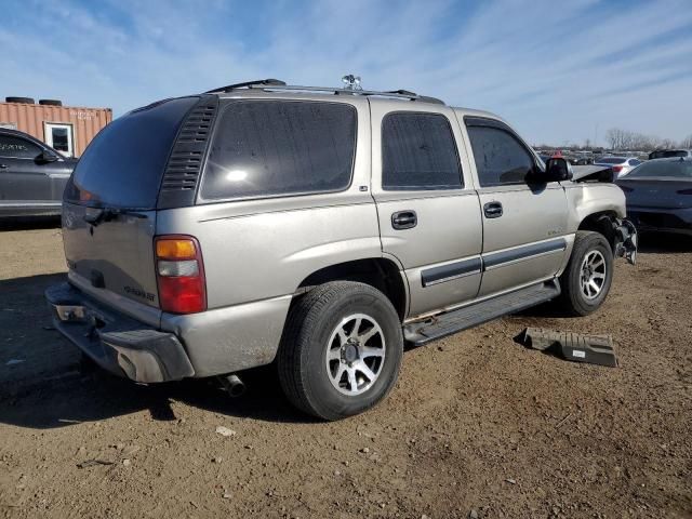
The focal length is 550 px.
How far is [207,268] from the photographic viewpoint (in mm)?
2621

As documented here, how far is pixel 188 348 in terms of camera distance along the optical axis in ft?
8.69

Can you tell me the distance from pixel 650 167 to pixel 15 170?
1057 cm

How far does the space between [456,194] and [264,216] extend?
5.06 feet

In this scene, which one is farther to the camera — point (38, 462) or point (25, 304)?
point (25, 304)

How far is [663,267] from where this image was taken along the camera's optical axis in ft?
23.6

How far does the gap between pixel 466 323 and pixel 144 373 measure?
2113mm

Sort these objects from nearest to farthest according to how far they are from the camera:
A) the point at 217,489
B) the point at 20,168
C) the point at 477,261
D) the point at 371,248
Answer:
the point at 217,489 → the point at 371,248 → the point at 477,261 → the point at 20,168

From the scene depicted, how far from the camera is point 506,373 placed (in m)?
3.84

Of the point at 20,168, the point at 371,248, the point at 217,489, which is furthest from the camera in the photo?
the point at 20,168

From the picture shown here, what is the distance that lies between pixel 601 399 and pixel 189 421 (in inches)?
98.4

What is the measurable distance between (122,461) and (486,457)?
6.07 feet

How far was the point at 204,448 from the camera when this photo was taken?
292 centimetres

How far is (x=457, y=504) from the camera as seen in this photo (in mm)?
2449

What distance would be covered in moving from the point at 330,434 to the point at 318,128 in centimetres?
173

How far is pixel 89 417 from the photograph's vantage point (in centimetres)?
324

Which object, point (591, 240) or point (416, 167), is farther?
point (591, 240)

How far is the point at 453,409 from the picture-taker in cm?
334

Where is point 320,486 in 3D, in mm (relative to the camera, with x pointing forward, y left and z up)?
(2598, 120, -1067)

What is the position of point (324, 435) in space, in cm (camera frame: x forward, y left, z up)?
(305, 12, -97)

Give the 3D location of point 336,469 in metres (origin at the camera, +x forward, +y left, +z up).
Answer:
(2.72, 0.05, -1.04)

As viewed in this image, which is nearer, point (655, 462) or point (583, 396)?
point (655, 462)

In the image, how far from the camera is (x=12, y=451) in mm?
2873
